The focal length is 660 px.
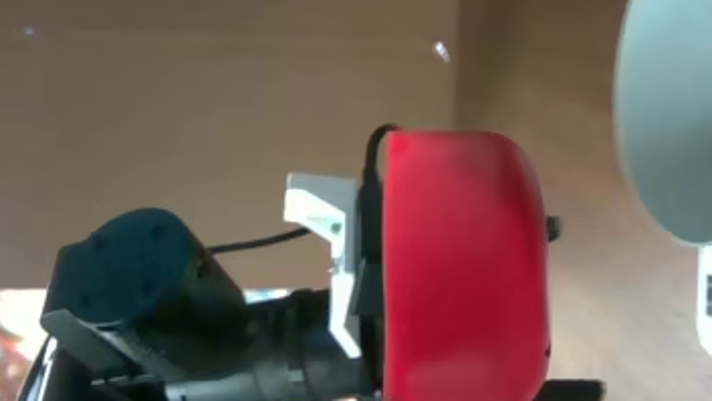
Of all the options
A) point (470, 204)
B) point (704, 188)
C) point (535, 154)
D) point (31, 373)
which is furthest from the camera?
point (535, 154)

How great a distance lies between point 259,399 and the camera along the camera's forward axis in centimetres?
32.2

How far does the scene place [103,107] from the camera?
1.036 m

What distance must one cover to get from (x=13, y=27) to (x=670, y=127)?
992 mm

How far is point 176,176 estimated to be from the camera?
3.506ft

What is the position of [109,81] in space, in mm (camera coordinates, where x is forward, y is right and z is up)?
(1024, -370, 180)

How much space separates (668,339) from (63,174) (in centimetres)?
94.9

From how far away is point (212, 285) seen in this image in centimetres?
28.8

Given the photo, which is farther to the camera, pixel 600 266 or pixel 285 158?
pixel 285 158

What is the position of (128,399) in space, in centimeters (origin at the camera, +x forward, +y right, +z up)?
(32.4, -10.9, -9.7)

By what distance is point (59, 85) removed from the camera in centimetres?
102.8

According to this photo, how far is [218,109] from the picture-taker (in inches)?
40.79

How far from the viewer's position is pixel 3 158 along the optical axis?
1066 millimetres

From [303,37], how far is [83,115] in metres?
0.361

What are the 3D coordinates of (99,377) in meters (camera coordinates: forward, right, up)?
(0.313, -0.118, -0.083)

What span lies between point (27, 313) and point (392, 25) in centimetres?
244.6

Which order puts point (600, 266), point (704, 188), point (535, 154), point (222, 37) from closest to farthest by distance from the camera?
1. point (704, 188)
2. point (600, 266)
3. point (535, 154)
4. point (222, 37)

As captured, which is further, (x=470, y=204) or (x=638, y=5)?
(x=638, y=5)

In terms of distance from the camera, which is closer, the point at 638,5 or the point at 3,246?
the point at 638,5

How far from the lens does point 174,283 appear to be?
0.883 ft

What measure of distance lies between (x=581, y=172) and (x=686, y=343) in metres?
0.193

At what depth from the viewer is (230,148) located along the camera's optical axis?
1.055 meters

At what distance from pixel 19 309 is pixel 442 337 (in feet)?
10.202
